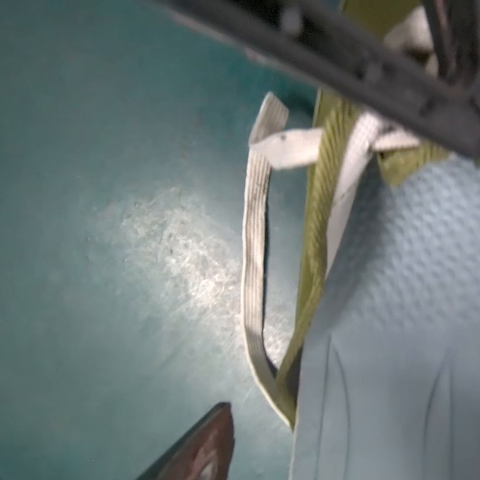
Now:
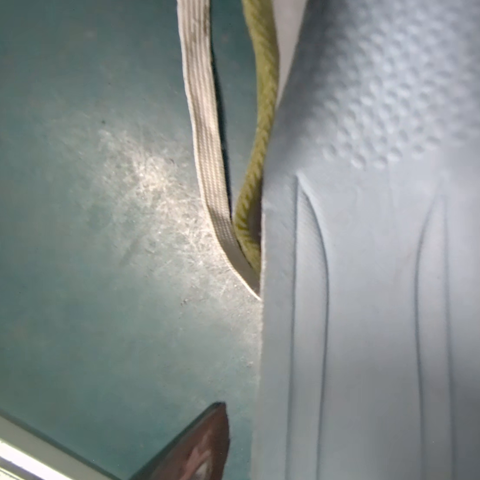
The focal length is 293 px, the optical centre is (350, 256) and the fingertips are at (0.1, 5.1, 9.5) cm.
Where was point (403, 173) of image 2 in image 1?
[416, 337]
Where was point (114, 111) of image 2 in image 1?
[182, 243]
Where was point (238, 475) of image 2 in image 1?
out of view
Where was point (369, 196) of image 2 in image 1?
[388, 352]
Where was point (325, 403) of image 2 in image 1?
out of view
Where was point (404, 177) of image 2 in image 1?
[416, 341]
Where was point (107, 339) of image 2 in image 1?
[133, 435]
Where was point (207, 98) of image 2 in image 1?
[258, 239]
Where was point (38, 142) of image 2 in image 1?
[117, 263]
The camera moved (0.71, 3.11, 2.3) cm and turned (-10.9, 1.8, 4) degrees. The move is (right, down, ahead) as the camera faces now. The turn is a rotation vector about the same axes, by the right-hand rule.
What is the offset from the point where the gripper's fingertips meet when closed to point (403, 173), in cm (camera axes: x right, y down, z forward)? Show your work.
Same point in image 1: (416, 337)
Lens distortion: small, but non-square pixels can throw off triangulation
Depth by eye ≈ 7.8 cm
Right of the camera = (x - centre x) · depth / focal length = (403 - 350) · 7.8 / 293 = 1.4 cm
Down from the camera = (y - centre y) · depth / focal length = (173 - 256) · 7.8 / 293 = -2.2 cm
Offset = (right, down, depth) - fingertips = (1.4, -2.2, 7.8) - (0.1, 5.1, 9.5) = (1.3, -7.3, -1.7) cm
Between the fingers? no
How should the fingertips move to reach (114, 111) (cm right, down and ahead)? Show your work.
Same point in image 1: (182, 243)
Lens distortion: small, but non-square pixels can throw off triangulation
Depth by eye ≈ 13.1 cm
Right of the camera ≈ -10.6 cm
Down from the camera ≈ -6.1 cm
Offset = (right, down, depth) - fingertips = (-10.6, -6.1, 13.1) - (0.1, 5.1, 9.5) = (-10.7, -11.2, 3.6) cm
Between the fingers? no
